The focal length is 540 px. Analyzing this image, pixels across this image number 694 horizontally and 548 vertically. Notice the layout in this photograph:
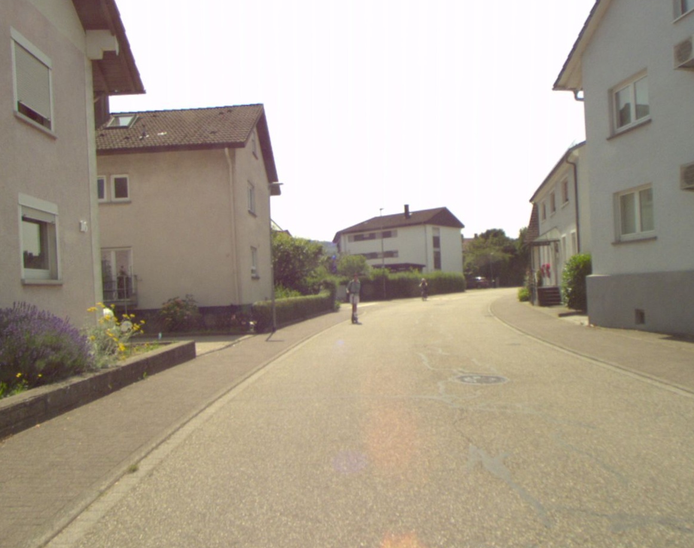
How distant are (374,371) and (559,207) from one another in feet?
60.1

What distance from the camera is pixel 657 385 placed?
8.39 m

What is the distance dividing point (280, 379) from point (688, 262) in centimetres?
916

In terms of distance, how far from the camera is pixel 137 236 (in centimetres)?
2013

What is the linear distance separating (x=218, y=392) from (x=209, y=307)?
479 inches

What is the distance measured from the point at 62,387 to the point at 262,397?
271 centimetres

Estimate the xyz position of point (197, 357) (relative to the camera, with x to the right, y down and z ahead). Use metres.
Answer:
(-3.51, 1.96, 12.59)

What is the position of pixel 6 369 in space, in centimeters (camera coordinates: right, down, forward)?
(-410, 116, 642)

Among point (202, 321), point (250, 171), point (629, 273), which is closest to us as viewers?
point (629, 273)

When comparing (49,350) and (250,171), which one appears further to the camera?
(250,171)

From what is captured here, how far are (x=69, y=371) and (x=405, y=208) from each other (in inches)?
2888

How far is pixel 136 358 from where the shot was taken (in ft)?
33.7

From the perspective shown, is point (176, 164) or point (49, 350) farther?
point (176, 164)

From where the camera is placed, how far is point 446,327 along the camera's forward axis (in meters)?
20.0

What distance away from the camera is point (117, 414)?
6.99m

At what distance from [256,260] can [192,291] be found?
4529 millimetres

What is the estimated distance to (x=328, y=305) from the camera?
2741 centimetres

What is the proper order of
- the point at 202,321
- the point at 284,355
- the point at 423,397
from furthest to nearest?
the point at 202,321, the point at 284,355, the point at 423,397

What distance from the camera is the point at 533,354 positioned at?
12497 mm

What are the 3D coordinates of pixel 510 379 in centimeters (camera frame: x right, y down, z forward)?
(279, 183, 939)

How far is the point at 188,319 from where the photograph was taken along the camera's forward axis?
17.3 metres

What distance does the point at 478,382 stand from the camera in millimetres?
9169
